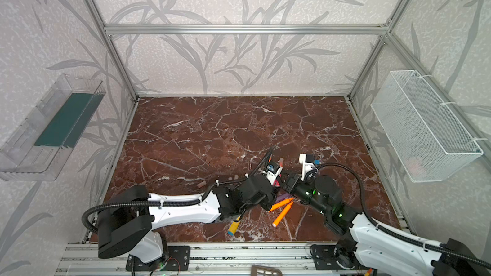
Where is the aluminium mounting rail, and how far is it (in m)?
(203, 257), 0.766 m
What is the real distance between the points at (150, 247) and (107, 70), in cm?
79.3
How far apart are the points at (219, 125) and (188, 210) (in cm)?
63.8
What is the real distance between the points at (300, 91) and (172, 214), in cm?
100.6
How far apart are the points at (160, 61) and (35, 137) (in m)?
0.602
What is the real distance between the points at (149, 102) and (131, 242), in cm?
87.9
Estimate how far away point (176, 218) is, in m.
0.488
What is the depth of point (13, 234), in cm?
59.5
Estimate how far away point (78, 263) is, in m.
0.749
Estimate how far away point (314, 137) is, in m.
1.070
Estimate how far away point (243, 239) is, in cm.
79.5
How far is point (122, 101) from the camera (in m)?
1.166
